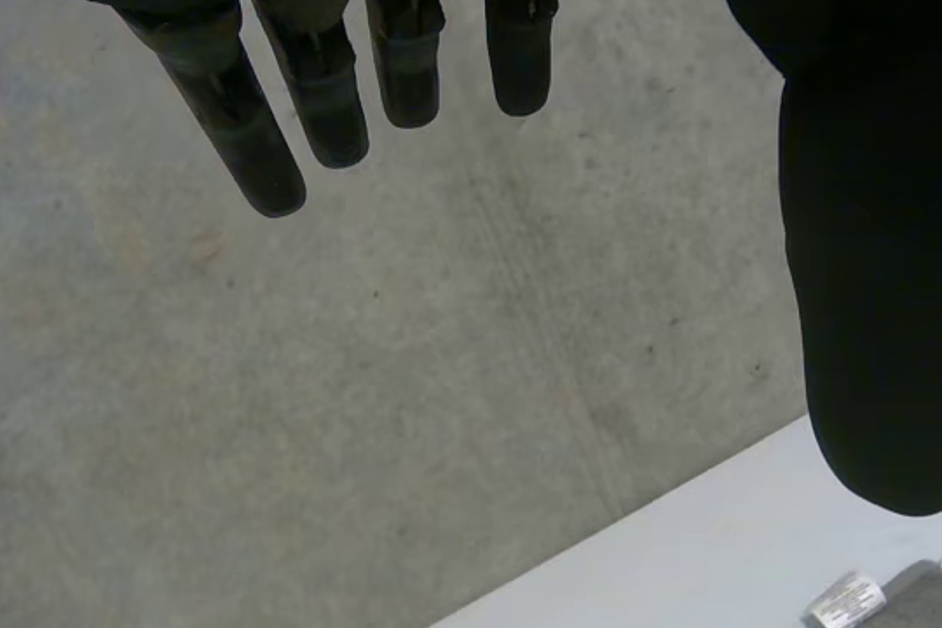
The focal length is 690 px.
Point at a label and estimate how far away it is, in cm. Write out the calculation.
Position in the image: (846, 602)
Opposite edges: (830, 586), (860, 622)
Size in pixels = √((860 − 830)² + (622 − 586)²) = 47 px
True size ≈ 3.2 cm
Distance = focal length × true size / size in pixels = 690 × 3.2 / 47 = 47.0 cm
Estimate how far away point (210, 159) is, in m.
0.576
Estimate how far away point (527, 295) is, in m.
0.675
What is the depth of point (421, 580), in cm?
67.0
